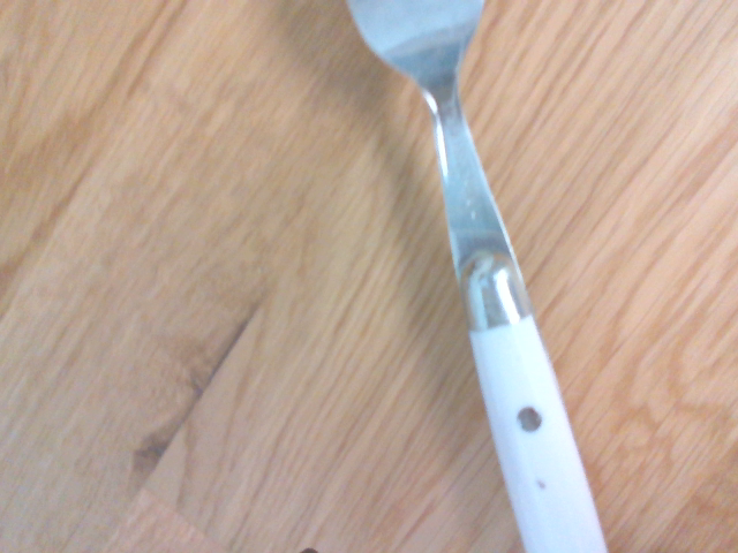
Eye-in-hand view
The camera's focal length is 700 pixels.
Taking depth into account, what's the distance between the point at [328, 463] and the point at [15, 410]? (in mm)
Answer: About 76 mm
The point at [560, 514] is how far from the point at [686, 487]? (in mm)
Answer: About 32 mm
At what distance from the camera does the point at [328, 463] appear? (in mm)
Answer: About 160 mm
